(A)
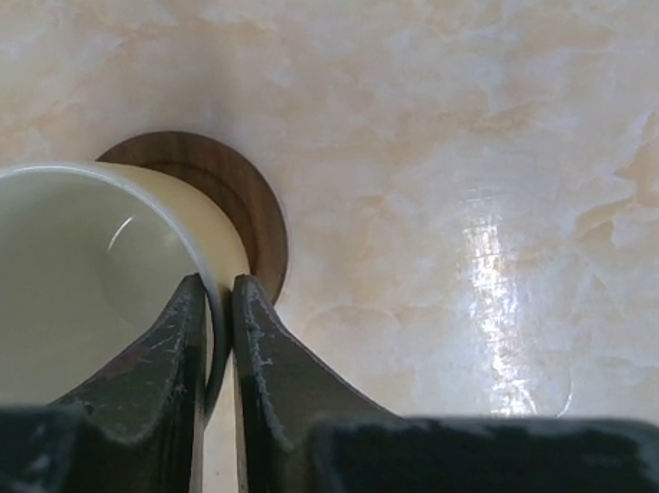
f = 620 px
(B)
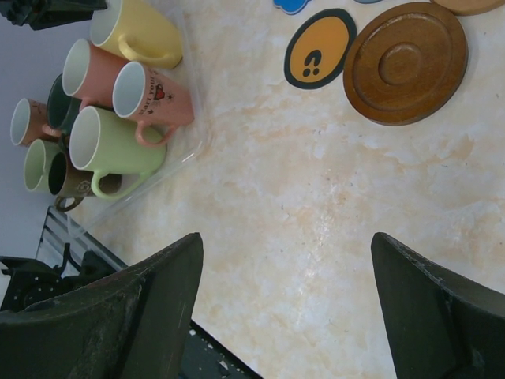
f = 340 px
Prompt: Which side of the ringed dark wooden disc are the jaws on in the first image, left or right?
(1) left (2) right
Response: 2

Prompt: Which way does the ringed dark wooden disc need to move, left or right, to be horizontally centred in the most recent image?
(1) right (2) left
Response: 2

